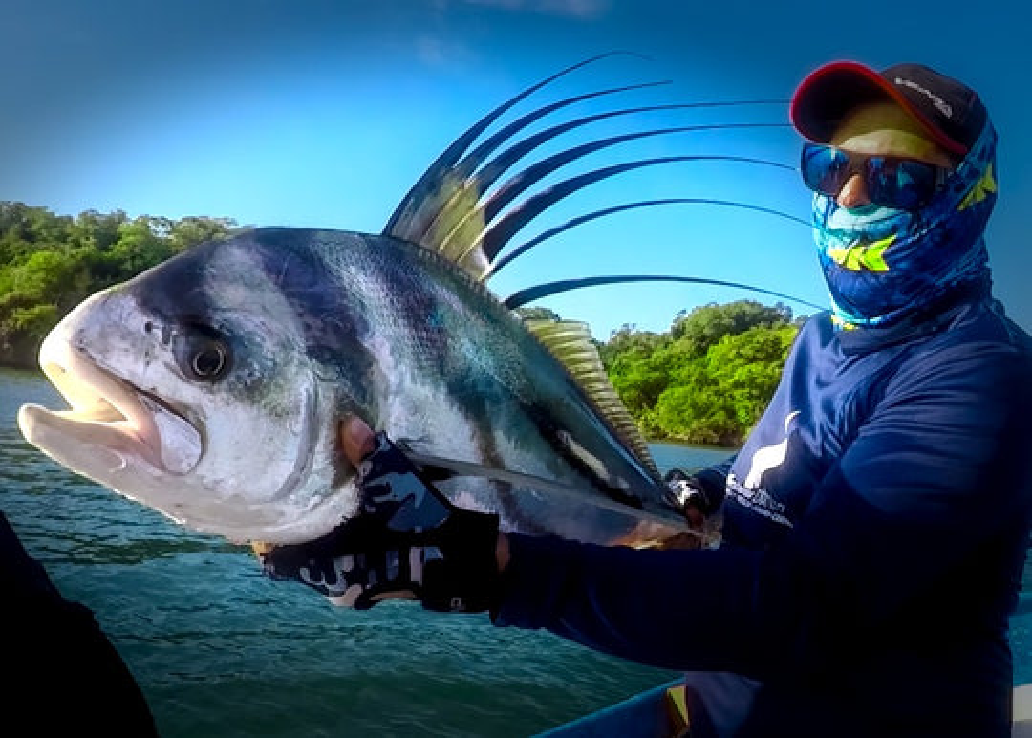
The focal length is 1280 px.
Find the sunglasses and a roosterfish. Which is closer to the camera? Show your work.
Sunglasses: pixel (874, 173), depth ≈ 119.4 cm
Roosterfish: pixel (373, 352), depth ≈ 100.2 cm
Comparison: 100.2 < 119.4
Answer: roosterfish
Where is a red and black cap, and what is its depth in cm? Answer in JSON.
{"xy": [899, 86], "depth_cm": 117.1}
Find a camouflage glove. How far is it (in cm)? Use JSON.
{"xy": [398, 545], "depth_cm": 93.6}
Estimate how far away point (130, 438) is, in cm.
91.1
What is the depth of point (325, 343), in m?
0.987
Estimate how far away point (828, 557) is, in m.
0.995
